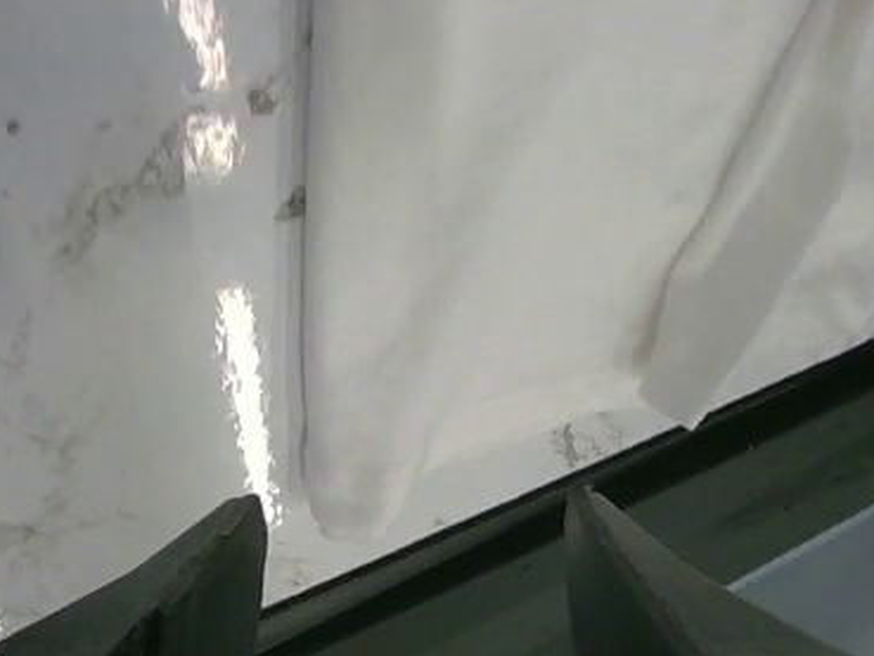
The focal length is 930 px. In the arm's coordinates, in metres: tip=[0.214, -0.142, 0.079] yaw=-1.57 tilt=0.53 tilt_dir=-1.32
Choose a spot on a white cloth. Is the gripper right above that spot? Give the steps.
White cloth: pixel (628, 67)
Spot straight below the gripper: (234, 274)
Error right in the picture ≈ 0.102 m
Error up in the picture ≈ 0.023 m
Picture right, in the arm's axes = (cos(yaw), sin(yaw)) = (cos(-1.57), sin(-1.57)) = (0.001, -1.000)
Picture up, in the arm's axes = (-sin(yaw), cos(yaw)) = (1.000, 0.001)
Move = error right × picture right + error up × picture up = 0.102 × (0.001, -1.000) + 0.023 × (1.000, 0.001) = (0.023, -0.102) m
Target = tip + move = (0.214, -0.142) + (0.023, -0.102) = (0.237, -0.244) m
Distance to move = √(0.023² + (-0.102)²) = 0.105 m
Lined up (within 0.02 m)? 0.105 ≥ 0.02, so no
